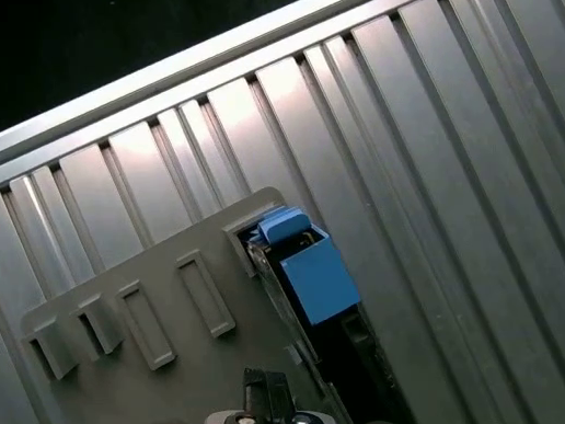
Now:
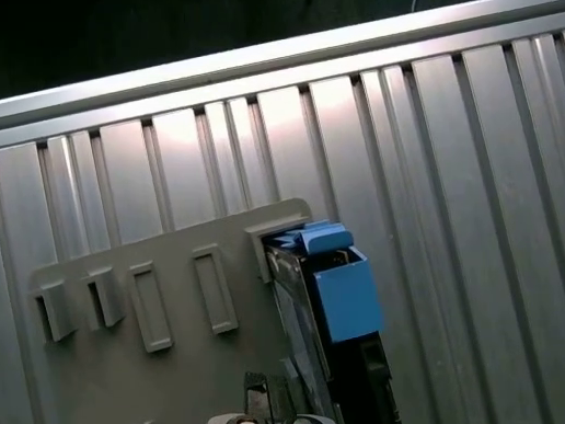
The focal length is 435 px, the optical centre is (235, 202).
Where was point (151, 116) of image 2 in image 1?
[107, 138]
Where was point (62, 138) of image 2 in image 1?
[24, 178]
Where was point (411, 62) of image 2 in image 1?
[350, 30]
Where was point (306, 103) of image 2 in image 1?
[256, 92]
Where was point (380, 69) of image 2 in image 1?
[322, 43]
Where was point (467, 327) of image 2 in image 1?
[458, 276]
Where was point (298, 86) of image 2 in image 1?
[245, 76]
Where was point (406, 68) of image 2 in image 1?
[347, 37]
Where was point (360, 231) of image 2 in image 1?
[335, 206]
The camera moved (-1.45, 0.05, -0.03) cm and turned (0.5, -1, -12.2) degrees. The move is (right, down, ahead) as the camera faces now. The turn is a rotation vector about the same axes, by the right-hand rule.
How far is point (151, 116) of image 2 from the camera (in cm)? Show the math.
In image 1: (107, 138)
Lens distortion: small
Corrected for the turn = (107, 138) rotated by (-0.5, 1, 12.2) degrees = (131, 118)
Shift in x = 131 - 151 = -20 px
Pixels from centre = 131 - 235 = -104 px
Depth = (focal length × move right - pixels from centre × move ahead) / shift = (435 × (-1.45) - (-104) × (-0.03)) / (-20) = (-630.75 - 3.12) / (-20) = -633.87 / (-20) = 31.7 cm
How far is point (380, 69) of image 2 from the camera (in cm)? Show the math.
In image 1: (322, 43)
Lens distortion: small
Corrected for the turn = (322, 43) rotated by (-0.5, 1, 12.2) degrees = (361, 69)
Shift in x = 361 - 380 = -19 px
Pixels from centre = 361 - 235 = 126 px
Depth = (focal length × move right - pixels from centre × move ahead) / shift = (435 × (-1.45) - 126 × (-0.03)) / (-19) = (-630.75 - (-3.78)) / (-19) = -626.97 / (-19) = 33.0 cm
